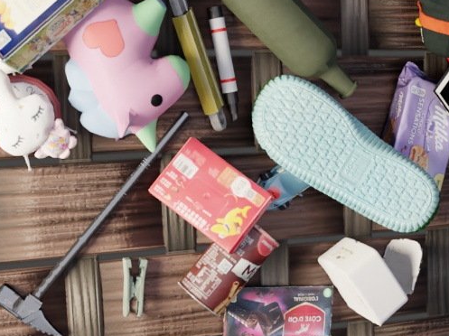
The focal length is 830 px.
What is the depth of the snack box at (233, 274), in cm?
106.0
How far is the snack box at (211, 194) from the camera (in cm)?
103.4
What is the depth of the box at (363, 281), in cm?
111.4
